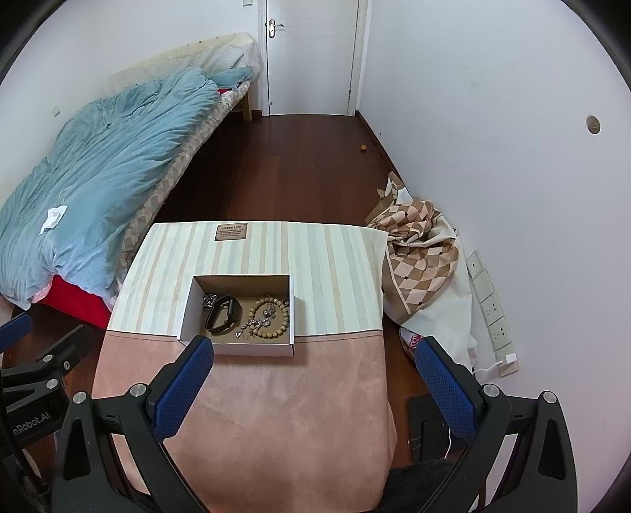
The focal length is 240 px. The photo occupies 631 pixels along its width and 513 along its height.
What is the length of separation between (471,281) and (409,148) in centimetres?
83.9

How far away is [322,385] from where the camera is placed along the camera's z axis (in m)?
0.36

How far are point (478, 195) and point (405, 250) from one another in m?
0.36

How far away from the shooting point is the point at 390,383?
756 millimetres

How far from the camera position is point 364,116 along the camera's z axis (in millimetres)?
1907

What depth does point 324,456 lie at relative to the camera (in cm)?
29.3

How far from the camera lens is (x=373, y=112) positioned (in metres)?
1.65

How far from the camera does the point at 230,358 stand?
14.92 inches

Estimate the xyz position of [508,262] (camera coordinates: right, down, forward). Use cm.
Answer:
(58.7, -1.9, 56.0)

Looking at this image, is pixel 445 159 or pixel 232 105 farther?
pixel 232 105

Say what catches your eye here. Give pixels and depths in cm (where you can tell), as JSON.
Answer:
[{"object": "counter", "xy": [245, 414], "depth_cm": 32.6}, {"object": "box", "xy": [237, 349], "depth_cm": 34.6}, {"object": "bead bracelet", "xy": [272, 318]}, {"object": "chain", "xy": [252, 326]}]

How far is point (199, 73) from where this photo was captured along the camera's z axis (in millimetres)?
1080

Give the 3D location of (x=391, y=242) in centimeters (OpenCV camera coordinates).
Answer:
(28.8, -9.9, 86.7)

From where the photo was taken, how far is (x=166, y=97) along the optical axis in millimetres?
1069

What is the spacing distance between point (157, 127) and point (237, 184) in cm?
71.3

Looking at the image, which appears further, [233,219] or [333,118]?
[333,118]

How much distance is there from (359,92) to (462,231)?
1.91 m

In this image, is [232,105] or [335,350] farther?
[232,105]
